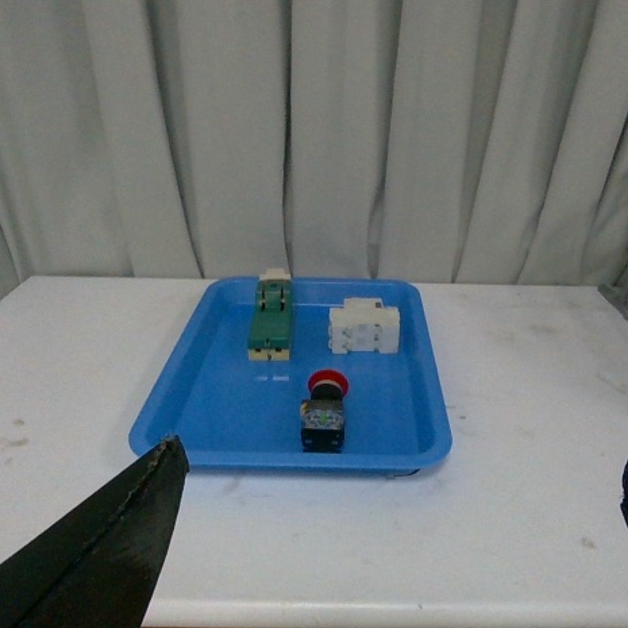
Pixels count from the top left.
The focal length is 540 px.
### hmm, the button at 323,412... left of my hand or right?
left

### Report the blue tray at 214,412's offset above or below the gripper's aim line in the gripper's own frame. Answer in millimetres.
down by 250

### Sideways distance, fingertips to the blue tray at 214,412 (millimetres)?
left by 133

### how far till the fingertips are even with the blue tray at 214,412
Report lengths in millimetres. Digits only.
325

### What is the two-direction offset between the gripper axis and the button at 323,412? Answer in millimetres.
left by 28 / down by 217

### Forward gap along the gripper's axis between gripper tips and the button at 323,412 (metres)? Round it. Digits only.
0.28

